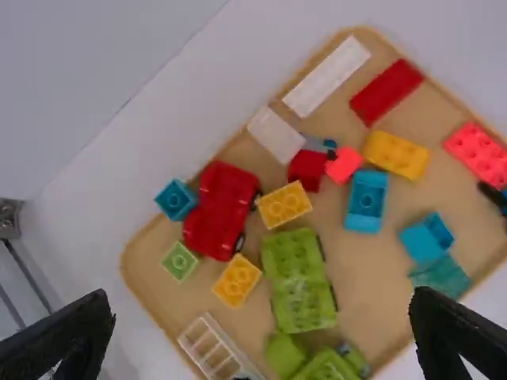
To slide the red tile at column 387, row 92 toward the centre of the photo, which side of it should I push, right or left? Answer in JSON.

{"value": "right"}

Moving your eyes upward from the bottom of the picture, which do you hit first: the white tile at column 326, row 77 or the green car at column 297, row 279? Answer in JSON.

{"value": "the green car"}

Should someone push the blue block at column 367, row 200 leftward, as the camera sees it, to bring it within the gripper's reach? Answer in JSON.

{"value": "yes"}

Which side of the red tile at column 387, row 92 is the inner side, facing the red car at column 221, row 209, in the image, right or left? Answer in JSON.

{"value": "left"}

Suppose a robot must pull the tray at column 365, row 274, not push it, so it lines up with the image centre. Which side of the tray at column 365, row 274 should the gripper hold, left or right? Answer in JSON.

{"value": "left"}

